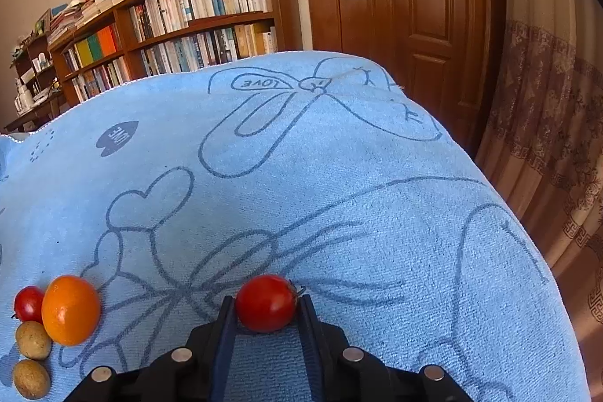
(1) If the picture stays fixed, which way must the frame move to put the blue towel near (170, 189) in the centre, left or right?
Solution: left
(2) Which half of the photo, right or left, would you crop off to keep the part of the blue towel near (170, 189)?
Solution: right
